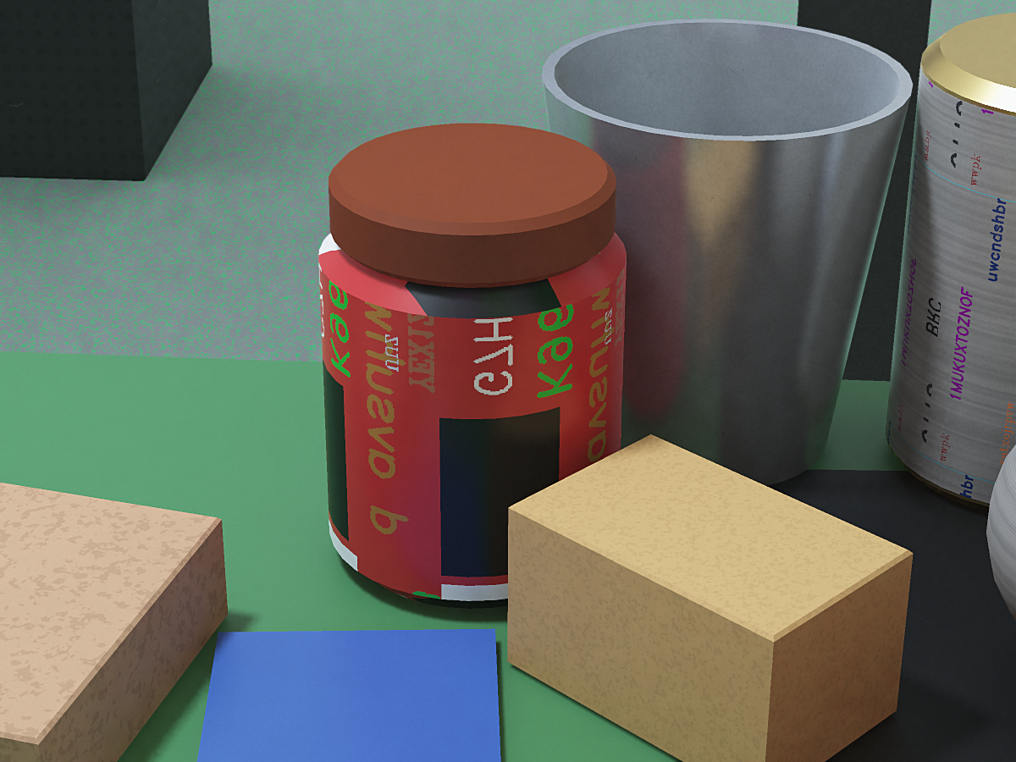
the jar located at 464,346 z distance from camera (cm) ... 46
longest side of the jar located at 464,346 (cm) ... 11
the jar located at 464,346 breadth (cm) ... 7
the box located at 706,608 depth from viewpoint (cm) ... 42
